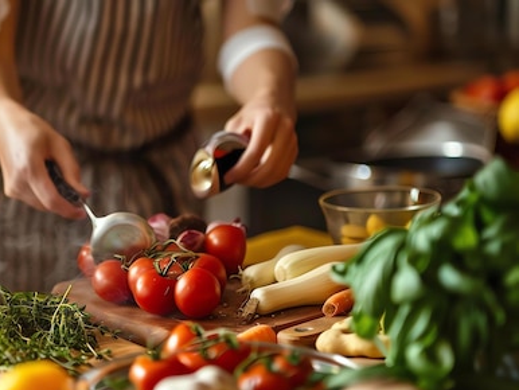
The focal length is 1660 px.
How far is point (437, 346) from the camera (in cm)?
131.9
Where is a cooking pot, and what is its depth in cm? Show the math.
Location: (397, 166)
Edges: (289, 174), (491, 158)
Apparent span = √((491 - 289)² + (174 - 158)²) = 203 px
Actual span ≈ 29.0 cm
Distance = focal length · actual span / apparent span = 1660 · 29.0 / 203 = 237.1 cm
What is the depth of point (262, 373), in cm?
134.6
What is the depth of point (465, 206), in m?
1.304
